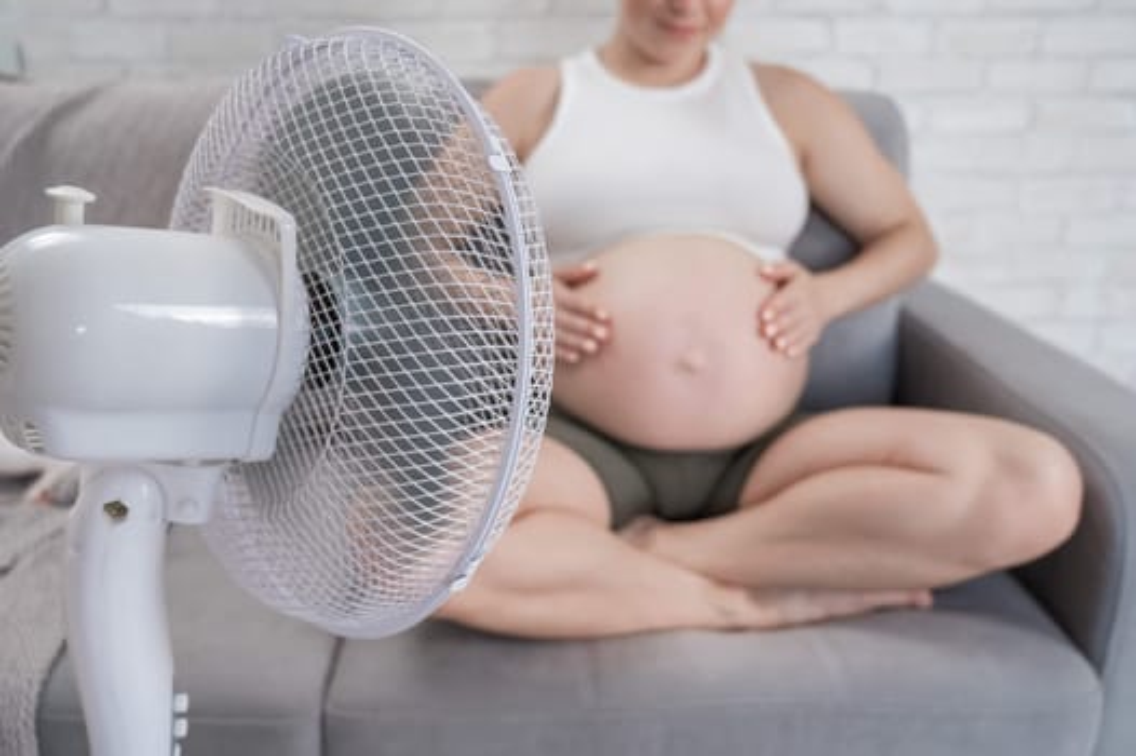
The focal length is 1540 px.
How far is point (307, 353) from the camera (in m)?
1.046
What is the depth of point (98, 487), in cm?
105.5
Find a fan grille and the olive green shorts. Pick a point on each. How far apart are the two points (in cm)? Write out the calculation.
Fan grille: pixel (385, 329), depth ≈ 103.9 cm
Olive green shorts: pixel (664, 471), depth ≈ 170.5 cm
Difference in the image plane ≈ 26.6 cm
Depth difference = 170.5 - 103.9 = 66.6 cm
Straight-line distance = √(difference in the image plane² + depth difference²) = √(26.6² + 66.6²) = 71.7 cm
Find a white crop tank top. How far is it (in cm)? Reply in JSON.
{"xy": [664, 160], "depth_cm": 184.8}
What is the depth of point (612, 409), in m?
1.687
